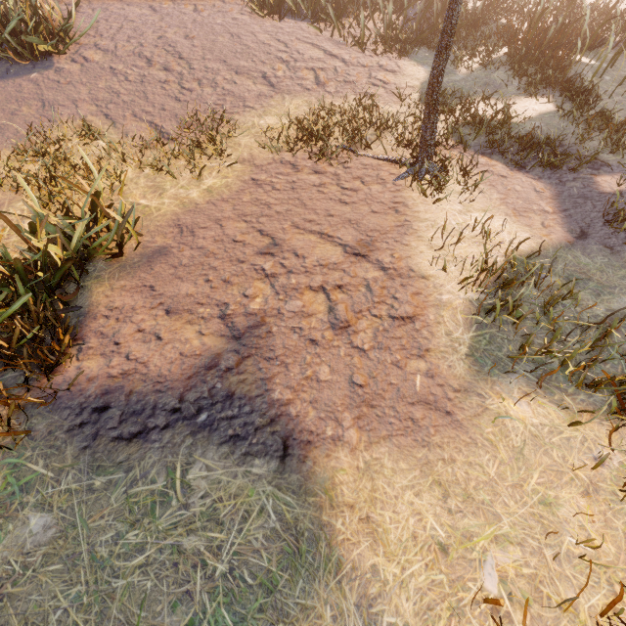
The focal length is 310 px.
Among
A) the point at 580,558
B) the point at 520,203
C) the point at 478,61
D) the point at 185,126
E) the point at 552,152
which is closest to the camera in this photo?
the point at 580,558

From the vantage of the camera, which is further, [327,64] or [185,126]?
[327,64]

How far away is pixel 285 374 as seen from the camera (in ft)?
10.6

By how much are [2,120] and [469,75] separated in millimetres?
10486

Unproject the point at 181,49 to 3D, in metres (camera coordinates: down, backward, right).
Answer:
(-6.68, -7.93, -3.33)

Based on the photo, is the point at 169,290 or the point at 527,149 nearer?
the point at 169,290

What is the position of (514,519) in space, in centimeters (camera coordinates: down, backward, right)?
(159, -241, 155)

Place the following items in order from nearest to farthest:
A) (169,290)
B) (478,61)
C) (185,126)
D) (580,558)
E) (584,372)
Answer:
(580,558), (584,372), (169,290), (185,126), (478,61)

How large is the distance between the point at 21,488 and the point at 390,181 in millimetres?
6263

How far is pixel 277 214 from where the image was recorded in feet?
16.7

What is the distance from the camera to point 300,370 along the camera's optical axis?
3.27 m

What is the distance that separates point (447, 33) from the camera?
4.33 m

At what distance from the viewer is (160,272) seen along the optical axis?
4246 mm

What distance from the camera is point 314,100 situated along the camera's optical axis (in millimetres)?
7426

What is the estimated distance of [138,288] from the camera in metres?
4.06

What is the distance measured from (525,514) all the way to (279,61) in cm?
1013

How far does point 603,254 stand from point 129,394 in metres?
6.22

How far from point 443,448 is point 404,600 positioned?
1.12 m

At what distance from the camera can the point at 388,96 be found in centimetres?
751

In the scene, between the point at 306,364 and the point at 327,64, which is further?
the point at 327,64

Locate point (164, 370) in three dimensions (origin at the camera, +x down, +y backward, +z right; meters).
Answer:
(0.60, -3.28, -1.55)

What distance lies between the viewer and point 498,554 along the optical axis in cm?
228

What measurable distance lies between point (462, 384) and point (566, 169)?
536 cm
